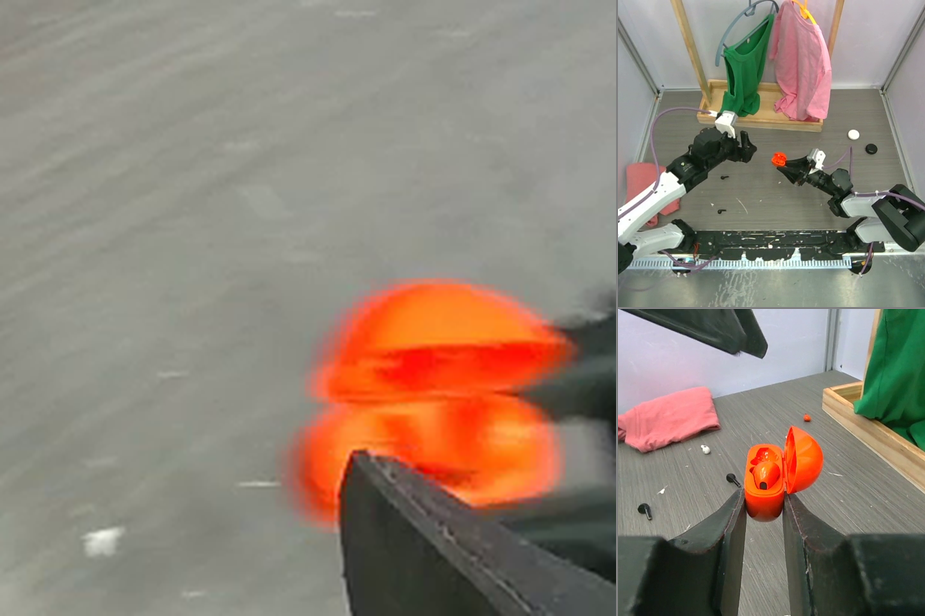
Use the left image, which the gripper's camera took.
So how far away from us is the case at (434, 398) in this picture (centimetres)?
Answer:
~22.3 cm.
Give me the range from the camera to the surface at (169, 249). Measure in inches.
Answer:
~17.3 in.
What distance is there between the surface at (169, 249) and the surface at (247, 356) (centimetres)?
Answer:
~5.0 cm.
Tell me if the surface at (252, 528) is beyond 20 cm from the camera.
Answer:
Yes.
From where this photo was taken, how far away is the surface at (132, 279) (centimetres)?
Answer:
~42.8 cm.
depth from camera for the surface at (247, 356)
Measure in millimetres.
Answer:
~441 mm.
